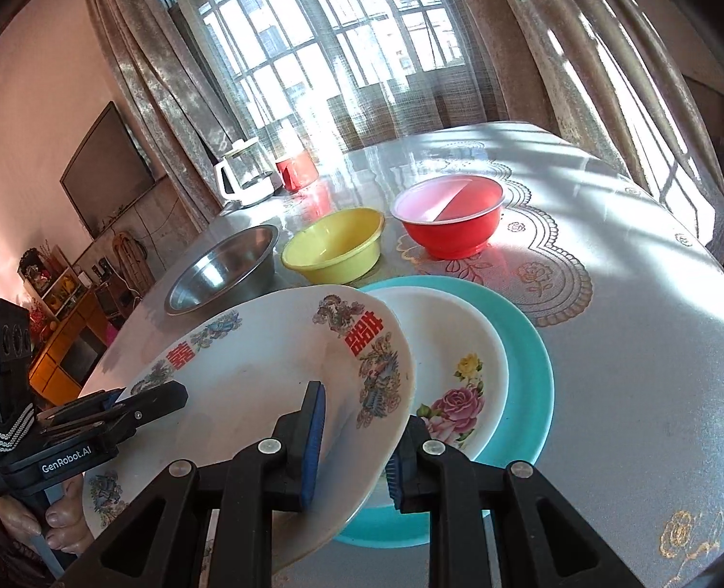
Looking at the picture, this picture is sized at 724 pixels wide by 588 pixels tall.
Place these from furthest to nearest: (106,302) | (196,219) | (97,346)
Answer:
(97,346)
(106,302)
(196,219)

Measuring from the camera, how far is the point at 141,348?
1.231 feet

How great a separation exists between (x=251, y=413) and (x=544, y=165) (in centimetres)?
51.2

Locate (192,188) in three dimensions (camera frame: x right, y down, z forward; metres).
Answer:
(-0.794, -0.517, 1.177)

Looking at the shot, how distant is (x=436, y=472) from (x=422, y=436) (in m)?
0.017

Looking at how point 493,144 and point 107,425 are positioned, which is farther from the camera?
point 493,144

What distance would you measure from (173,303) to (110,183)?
1.799 metres

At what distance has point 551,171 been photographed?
1.191 feet

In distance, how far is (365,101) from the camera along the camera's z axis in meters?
0.943

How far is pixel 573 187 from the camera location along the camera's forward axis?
1.021 feet

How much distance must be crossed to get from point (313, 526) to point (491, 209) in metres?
0.244

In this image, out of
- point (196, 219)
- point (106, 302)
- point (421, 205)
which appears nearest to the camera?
point (421, 205)

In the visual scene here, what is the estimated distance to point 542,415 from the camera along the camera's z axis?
0.422 feet

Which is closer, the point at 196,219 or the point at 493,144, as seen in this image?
the point at 493,144

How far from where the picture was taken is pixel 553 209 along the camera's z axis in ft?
0.944

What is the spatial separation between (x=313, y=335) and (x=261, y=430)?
6.2 centimetres

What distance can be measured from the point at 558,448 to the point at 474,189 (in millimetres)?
260

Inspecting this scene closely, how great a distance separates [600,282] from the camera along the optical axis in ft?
0.623

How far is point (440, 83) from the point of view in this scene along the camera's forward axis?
0.861m

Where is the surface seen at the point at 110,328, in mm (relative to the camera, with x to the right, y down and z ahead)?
(-2221, 272, 1907)

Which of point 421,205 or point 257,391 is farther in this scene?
point 421,205

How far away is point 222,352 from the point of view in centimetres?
18.5

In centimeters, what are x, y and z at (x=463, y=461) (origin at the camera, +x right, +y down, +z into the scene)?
(2.8, 4.5, 6.8)
